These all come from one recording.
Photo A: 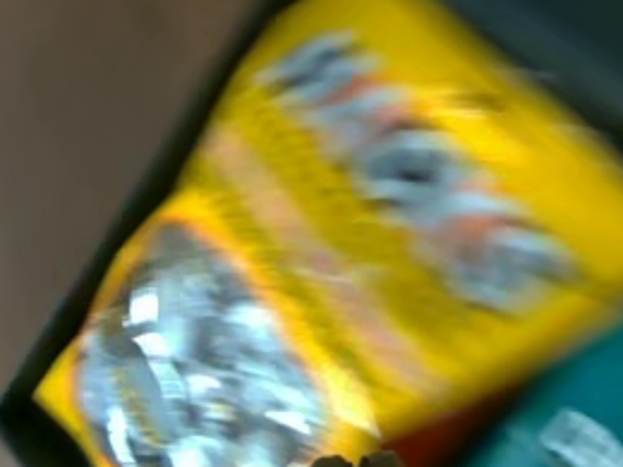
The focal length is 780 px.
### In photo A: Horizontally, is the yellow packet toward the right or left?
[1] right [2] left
[1] right

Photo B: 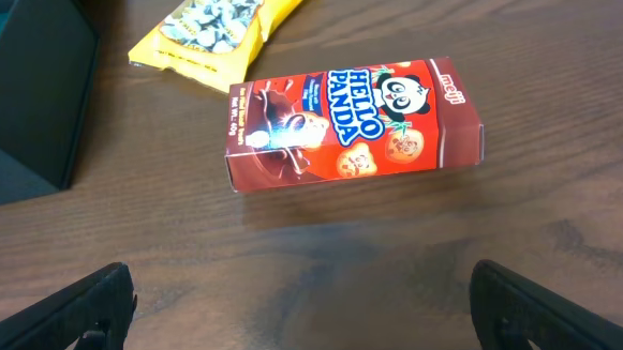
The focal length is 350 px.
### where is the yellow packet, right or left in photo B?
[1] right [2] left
[2] left

